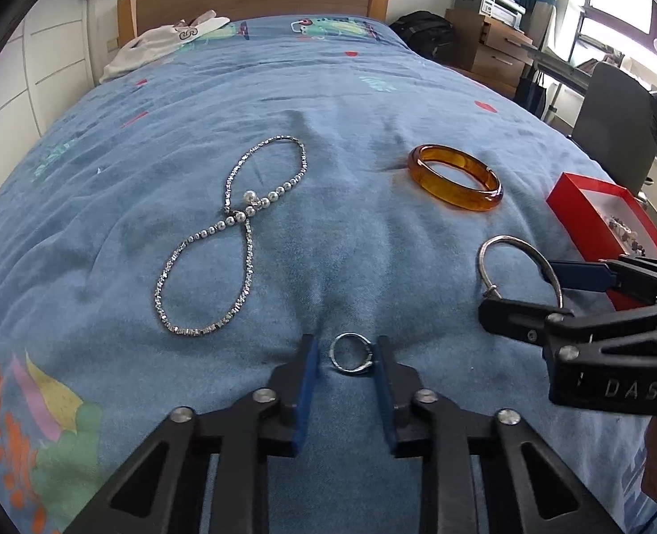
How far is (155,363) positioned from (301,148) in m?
0.166

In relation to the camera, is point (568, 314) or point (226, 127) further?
point (226, 127)

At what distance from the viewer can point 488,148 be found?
232 mm

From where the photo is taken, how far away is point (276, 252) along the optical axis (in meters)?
0.136

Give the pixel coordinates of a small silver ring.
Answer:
(351, 370)

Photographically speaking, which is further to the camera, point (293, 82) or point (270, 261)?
point (293, 82)

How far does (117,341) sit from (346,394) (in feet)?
0.362

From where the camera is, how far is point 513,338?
101 mm

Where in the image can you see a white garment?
(160, 45)

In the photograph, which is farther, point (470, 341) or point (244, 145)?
point (244, 145)

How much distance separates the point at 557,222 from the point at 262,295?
229 mm

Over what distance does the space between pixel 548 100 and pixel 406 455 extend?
2.106 m

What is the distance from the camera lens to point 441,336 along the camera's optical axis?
0.373 feet

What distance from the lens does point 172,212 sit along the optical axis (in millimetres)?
147

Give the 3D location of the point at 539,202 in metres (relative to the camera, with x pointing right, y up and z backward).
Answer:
(0.178, 0.057, -0.178)

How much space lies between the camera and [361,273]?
13.1 centimetres

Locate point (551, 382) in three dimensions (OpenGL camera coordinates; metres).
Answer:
(0.072, -0.038, -0.061)

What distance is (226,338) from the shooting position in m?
0.108

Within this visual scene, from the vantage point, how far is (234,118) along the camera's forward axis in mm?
225
